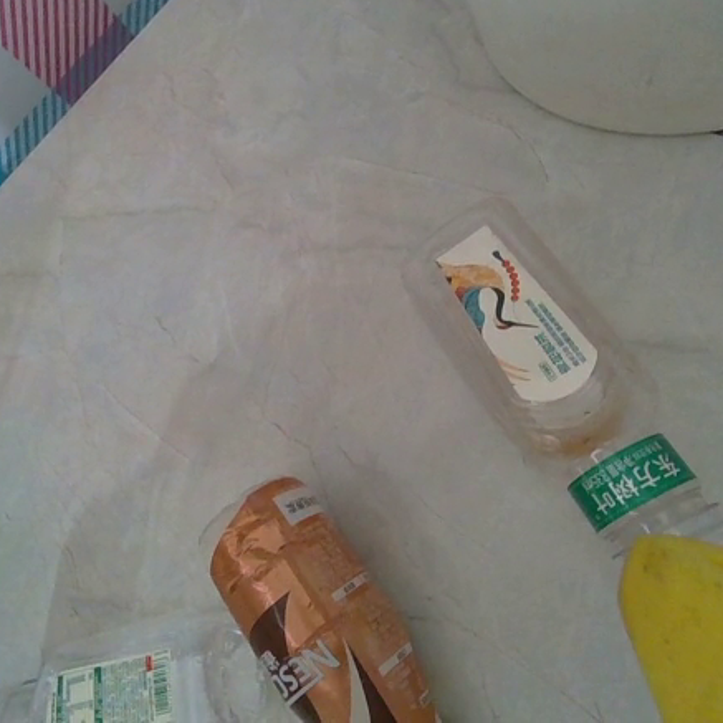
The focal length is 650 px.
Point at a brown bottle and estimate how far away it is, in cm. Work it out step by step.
Location: (328, 636)
Endpoints: (258, 656), (377, 587)
Size in pixels = sqrt((377 - 258)^2 + (656 - 587)^2) = 138 px
Physical size ≈ 5.4 cm
Depth = focal length * physical size / size in pixels = 650 * 5.4 / 138 = 25.4 cm
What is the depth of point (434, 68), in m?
0.38
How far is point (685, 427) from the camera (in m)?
0.27
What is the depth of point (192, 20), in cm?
50.1
